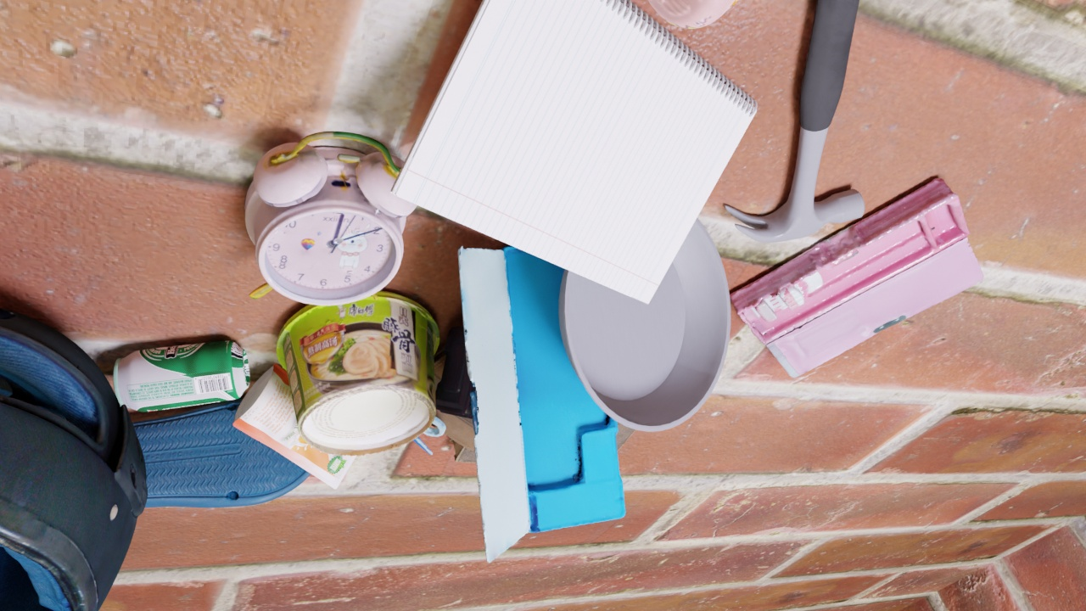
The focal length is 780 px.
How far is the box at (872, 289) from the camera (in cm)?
82.0
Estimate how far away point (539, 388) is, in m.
0.616
